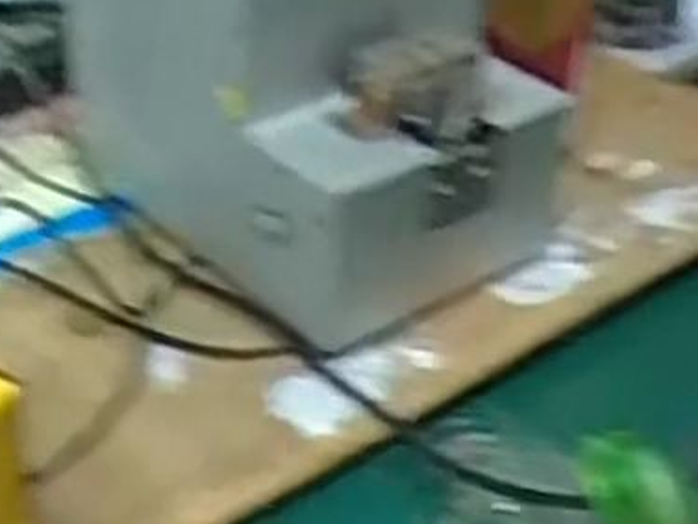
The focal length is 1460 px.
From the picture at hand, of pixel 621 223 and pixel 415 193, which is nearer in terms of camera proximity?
pixel 415 193

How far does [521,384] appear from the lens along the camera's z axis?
581 millimetres

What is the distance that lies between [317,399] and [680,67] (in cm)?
36.0

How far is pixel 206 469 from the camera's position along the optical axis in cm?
52.6

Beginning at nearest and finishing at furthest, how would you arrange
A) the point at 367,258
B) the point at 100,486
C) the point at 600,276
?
the point at 100,486 → the point at 367,258 → the point at 600,276

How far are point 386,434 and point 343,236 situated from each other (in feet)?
0.252

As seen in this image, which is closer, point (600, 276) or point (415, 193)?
point (415, 193)

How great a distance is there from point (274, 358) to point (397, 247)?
0.065 meters

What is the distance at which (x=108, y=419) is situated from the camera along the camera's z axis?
552 mm

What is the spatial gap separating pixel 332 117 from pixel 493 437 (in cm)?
13.9

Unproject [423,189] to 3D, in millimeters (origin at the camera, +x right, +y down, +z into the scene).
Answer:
(28, -27, 557)

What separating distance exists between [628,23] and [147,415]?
0.415 metres

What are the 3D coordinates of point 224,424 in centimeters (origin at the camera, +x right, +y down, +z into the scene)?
(-4.7, 6.1, 54.6)

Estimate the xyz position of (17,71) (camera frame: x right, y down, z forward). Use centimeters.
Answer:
(-16.3, -9.4, 71.7)

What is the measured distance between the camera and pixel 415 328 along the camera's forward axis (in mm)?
589

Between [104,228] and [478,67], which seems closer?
[478,67]

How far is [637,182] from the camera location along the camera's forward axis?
70.4 cm

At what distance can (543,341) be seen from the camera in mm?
607

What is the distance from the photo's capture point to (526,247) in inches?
24.45

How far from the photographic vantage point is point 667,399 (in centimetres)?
58.9

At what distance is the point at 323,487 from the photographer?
52.5 centimetres

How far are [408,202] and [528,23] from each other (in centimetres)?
15.1

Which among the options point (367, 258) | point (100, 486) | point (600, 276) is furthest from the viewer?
point (600, 276)
